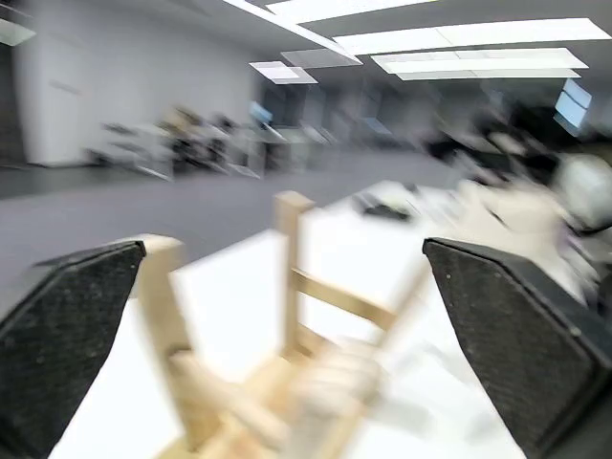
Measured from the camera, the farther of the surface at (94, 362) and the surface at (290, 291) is the surface at (290, 291).
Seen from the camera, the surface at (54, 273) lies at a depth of 3 inches.
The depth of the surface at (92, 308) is 3 inches.
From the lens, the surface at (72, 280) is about 3 inches away.
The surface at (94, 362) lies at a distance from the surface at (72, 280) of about 1 inch.
